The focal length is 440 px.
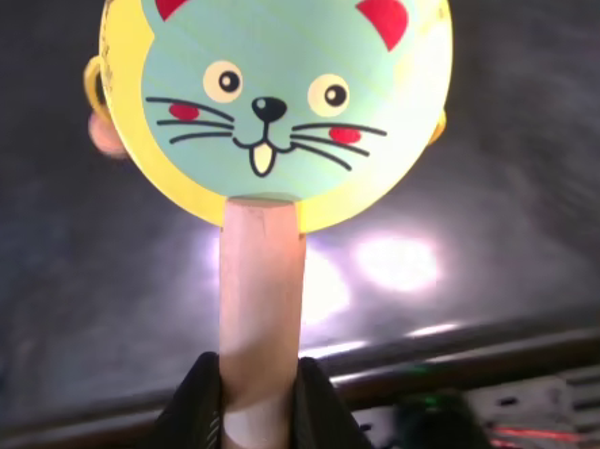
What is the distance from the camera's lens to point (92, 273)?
323 millimetres

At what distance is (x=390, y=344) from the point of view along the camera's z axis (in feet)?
1.130

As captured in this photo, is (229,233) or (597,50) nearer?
(229,233)

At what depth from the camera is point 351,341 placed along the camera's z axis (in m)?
0.343

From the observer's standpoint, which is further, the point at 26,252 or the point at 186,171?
the point at 26,252

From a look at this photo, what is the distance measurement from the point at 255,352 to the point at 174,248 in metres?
0.258

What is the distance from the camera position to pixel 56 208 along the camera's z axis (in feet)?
1.032

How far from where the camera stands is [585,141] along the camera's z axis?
13.13 inches

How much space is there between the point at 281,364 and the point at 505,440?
347mm

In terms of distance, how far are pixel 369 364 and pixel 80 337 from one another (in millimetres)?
224

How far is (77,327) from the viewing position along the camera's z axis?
328 millimetres

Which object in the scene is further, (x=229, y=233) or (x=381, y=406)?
(x=381, y=406)

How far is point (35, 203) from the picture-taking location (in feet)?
1.027

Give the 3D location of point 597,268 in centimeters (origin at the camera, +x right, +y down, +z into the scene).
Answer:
(21.8, 3.2, 34.6)

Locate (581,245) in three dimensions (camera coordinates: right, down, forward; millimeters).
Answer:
(205, 15, 343)

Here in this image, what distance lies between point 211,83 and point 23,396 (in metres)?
0.370

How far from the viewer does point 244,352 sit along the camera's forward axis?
81 millimetres
